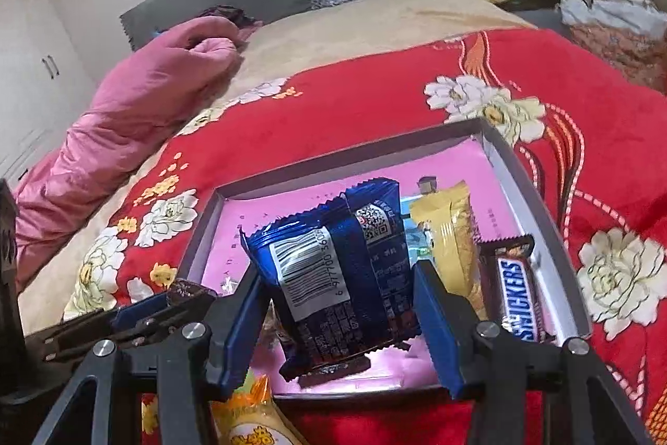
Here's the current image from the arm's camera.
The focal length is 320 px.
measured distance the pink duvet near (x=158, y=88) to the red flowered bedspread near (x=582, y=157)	82.7 cm
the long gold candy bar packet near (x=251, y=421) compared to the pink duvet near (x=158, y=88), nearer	the long gold candy bar packet
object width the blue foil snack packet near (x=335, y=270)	5.0 cm
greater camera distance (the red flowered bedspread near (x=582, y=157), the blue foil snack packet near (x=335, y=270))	the red flowered bedspread
